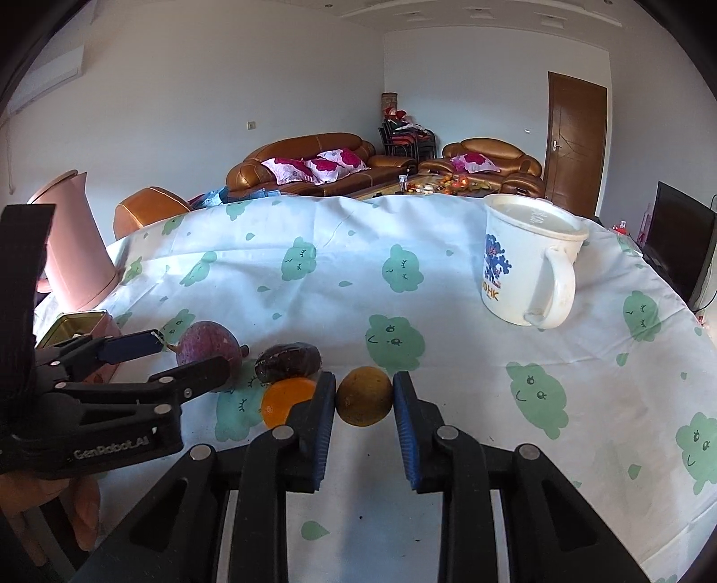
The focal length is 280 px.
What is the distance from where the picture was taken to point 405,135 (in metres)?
3.269

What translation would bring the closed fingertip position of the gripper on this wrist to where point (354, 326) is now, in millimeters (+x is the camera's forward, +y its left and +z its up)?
(96, 7, 22)

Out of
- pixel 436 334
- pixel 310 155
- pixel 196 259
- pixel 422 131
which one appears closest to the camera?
pixel 436 334

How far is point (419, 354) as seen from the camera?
0.198m

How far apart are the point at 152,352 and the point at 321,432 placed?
0.569 ft

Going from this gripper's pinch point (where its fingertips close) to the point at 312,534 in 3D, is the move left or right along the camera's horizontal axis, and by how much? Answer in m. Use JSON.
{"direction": "left", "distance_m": 0.026}

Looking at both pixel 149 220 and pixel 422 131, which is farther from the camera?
pixel 422 131

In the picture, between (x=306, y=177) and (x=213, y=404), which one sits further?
(x=306, y=177)

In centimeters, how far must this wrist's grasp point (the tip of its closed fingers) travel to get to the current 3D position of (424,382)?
6.4

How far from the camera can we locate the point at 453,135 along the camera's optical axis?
332.1 centimetres

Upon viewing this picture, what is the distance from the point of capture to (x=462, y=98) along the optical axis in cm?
289.8

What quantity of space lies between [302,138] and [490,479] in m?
3.251

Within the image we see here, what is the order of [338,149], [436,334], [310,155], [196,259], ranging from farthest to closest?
1. [338,149]
2. [310,155]
3. [196,259]
4. [436,334]

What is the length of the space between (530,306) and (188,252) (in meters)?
0.430

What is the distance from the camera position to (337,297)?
0.856ft

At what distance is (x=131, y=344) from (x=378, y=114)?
15.264 feet

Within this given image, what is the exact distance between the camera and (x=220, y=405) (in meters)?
0.167

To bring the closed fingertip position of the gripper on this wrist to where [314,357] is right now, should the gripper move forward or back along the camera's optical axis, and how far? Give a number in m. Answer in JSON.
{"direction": "forward", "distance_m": 0.043}

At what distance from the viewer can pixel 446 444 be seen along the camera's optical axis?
69 millimetres

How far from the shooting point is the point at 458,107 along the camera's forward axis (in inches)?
118.91

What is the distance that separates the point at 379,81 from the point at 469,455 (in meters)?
4.895

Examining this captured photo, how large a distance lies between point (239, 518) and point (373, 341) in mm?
172

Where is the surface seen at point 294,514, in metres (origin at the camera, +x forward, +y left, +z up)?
(0.111, 0.035, -0.107)

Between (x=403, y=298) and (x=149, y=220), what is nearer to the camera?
(x=403, y=298)

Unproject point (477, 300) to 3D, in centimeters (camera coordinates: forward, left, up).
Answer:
(25.1, -11.2, 0.8)

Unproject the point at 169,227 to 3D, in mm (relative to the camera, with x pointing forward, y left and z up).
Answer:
(362, 320, 136)

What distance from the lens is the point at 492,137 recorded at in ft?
9.854
